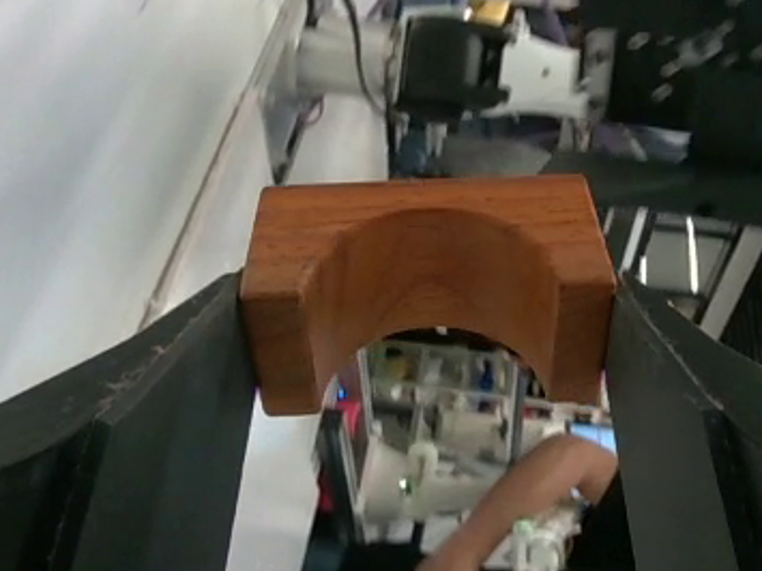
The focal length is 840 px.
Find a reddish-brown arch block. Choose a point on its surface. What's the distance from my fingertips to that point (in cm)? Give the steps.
Where the fingertips would meet: pixel (429, 292), depth ≈ 14.9 cm
Reddish-brown arch block: pixel (357, 262), depth ≈ 14.8 cm
Ahead = object depth - fingertip depth = 14.8 - 14.9 = -0.1 cm
Right of the fingertips ≈ -1.3 cm
Down from the fingertips ≈ -0.5 cm
Straight-line distance = √(ahead² + right² + down²) = √((-0.1)² + (-1.3)² + (-0.5)²) = 1.4 cm
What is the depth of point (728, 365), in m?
0.098
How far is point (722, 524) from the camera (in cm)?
7.9
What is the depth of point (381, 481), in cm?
122.1
